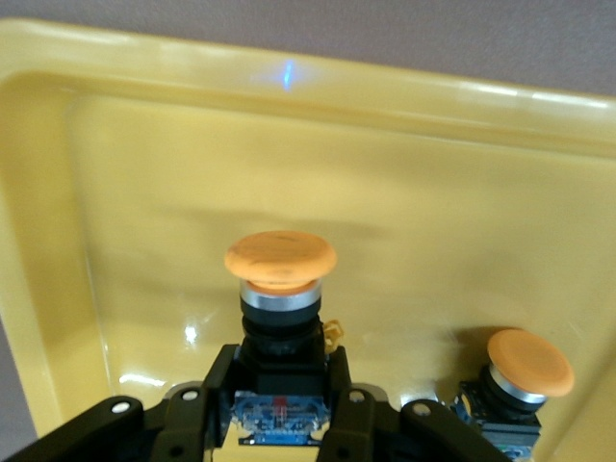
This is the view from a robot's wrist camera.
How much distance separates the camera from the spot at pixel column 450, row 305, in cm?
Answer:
Around 19.3 cm.
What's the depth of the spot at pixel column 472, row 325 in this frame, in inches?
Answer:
I'd say 7.8 in.
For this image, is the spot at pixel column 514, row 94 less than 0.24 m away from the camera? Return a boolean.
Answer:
true
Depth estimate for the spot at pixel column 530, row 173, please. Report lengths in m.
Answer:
Depth: 0.162 m.
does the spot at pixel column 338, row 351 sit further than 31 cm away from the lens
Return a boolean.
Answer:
false
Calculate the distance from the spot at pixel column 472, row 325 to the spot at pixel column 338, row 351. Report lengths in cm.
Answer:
9.0 cm
